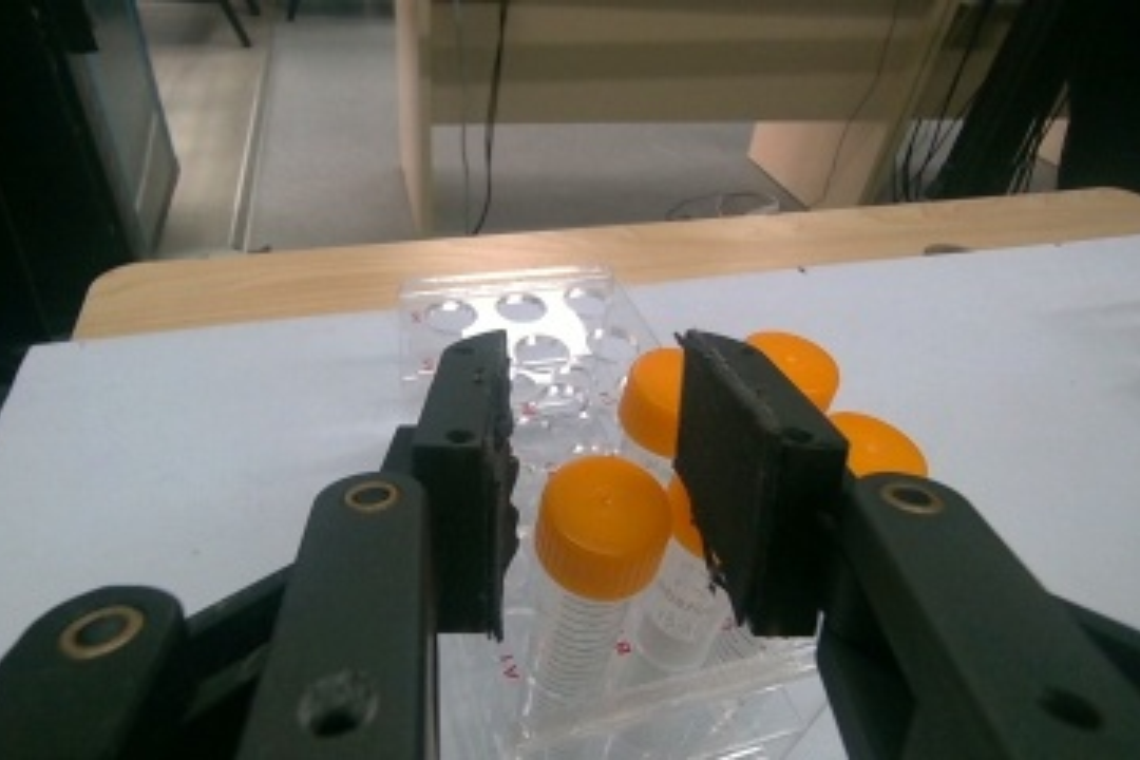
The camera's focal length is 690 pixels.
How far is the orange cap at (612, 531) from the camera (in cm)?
10.3
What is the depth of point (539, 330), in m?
0.22
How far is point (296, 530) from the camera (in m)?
0.24
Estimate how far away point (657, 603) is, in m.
0.14
